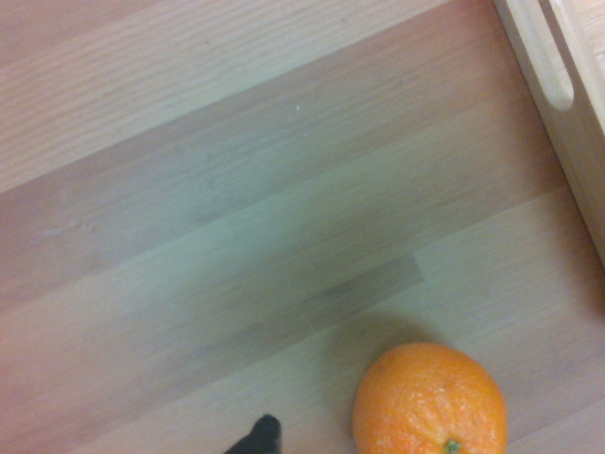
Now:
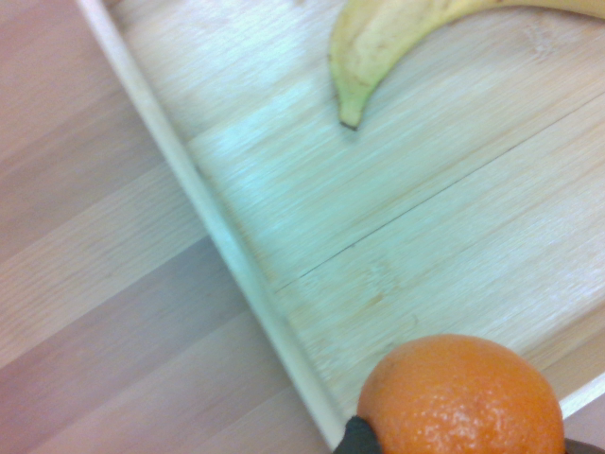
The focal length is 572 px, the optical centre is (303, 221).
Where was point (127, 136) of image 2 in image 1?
out of view
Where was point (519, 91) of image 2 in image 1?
out of view
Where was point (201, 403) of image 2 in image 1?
[457, 178]
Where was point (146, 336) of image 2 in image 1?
[405, 85]
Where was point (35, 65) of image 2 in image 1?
out of view
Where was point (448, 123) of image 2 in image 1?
out of view
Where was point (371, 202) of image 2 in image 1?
out of view
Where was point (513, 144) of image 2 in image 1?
out of view
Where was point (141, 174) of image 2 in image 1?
out of view
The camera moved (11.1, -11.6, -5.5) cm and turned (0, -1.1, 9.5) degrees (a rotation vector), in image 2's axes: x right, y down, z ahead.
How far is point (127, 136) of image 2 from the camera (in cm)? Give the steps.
In image 1: out of view, so can't triangulate
Depth ≈ 28.2 cm
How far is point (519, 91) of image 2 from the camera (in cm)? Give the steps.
In image 1: out of view, so can't triangulate
Depth ≈ 27.8 cm
